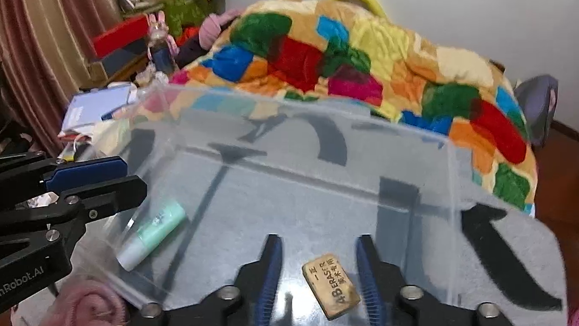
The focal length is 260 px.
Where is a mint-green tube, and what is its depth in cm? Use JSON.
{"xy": [151, 233], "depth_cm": 17.3}
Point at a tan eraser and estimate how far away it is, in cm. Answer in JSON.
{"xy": [330, 285], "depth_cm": 16.0}
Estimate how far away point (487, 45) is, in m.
1.194
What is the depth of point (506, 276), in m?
0.170
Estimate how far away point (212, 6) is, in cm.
135.7
